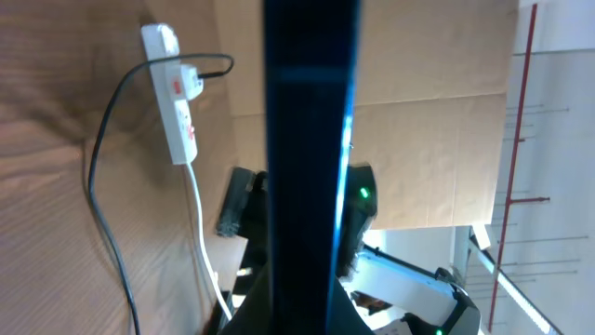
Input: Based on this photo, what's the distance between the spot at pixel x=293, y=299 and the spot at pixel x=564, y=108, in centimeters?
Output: I get 405.1 cm.
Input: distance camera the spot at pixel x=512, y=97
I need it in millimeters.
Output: Somewhere near 3053 mm.
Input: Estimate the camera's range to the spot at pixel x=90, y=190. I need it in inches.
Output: Close to 11.6 in.
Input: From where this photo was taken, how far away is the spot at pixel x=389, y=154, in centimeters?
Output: Estimated at 91.5 cm.
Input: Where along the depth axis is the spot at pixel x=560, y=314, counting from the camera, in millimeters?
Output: Roughly 3802 mm from the viewpoint.
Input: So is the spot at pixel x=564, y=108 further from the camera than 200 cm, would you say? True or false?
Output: true
